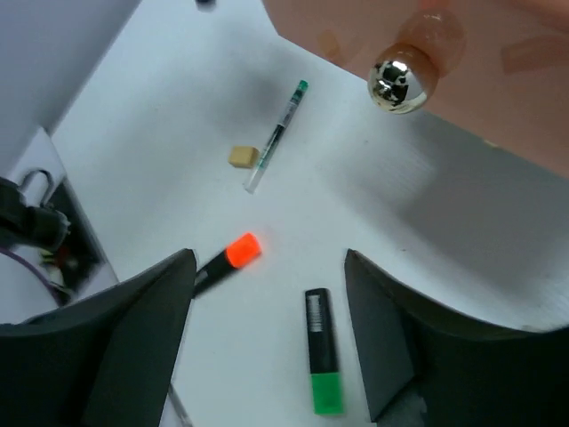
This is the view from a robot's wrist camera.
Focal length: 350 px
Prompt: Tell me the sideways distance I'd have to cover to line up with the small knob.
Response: Right: 4.5 cm

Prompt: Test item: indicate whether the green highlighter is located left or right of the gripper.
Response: Right

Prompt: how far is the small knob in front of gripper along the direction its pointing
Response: 2.5 cm

